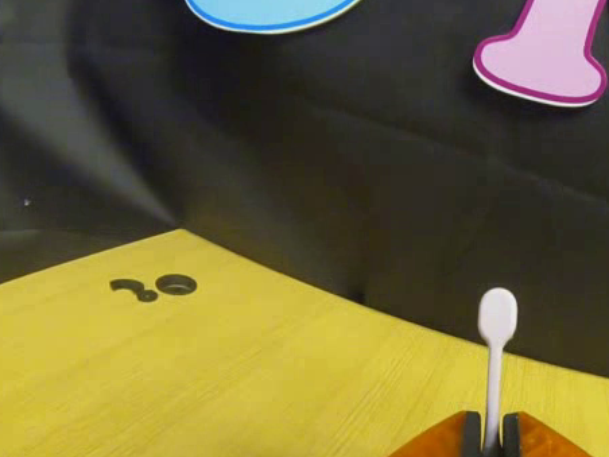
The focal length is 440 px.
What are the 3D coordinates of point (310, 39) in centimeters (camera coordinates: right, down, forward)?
(-1.0, -21.4, 41.0)

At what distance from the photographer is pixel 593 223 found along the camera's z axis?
0.32 m

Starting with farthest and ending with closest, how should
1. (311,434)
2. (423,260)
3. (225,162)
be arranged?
(225,162) > (423,260) > (311,434)

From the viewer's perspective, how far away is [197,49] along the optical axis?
50.2 cm

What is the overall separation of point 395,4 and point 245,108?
0.21 meters

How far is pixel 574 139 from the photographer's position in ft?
1.01

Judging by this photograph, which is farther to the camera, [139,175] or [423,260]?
[139,175]

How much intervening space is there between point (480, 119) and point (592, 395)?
360 millimetres

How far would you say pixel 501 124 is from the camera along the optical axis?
1.112 ft

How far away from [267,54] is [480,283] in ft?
1.19

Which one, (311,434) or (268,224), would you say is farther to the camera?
(268,224)

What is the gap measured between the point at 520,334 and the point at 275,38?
1.501 feet

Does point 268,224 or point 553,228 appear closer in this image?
point 553,228

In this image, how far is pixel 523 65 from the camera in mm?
307

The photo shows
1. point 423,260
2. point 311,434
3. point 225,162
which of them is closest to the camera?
point 311,434

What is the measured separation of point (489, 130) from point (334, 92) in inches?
6.40

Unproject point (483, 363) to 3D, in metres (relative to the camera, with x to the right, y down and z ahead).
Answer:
(0.187, 0.173, 0.426)

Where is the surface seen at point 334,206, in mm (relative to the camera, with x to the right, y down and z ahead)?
(33, -26, 473)

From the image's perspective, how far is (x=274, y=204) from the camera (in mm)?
522

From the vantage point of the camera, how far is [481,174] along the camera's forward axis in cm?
36.6

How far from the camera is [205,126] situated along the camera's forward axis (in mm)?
535

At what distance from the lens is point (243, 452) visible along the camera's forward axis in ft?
0.97

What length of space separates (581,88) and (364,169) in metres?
0.23
